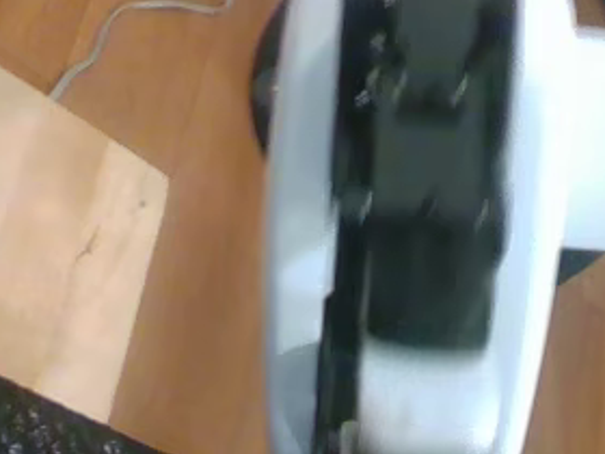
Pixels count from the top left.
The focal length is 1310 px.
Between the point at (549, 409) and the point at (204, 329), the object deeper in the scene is the point at (549, 409).
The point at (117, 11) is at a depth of 190 centimeters.
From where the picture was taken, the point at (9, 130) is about 70 centimeters away.
